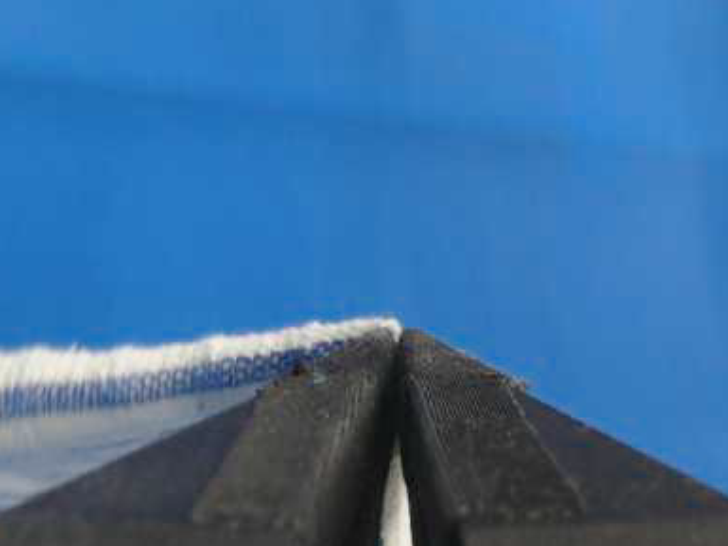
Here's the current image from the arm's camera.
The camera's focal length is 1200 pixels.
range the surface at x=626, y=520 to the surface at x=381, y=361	59 millimeters
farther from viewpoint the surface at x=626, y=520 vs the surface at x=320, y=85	The surface at x=320, y=85
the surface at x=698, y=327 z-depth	362 millimeters
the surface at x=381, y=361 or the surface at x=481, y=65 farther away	The surface at x=481, y=65
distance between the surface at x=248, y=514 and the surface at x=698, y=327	289 millimeters
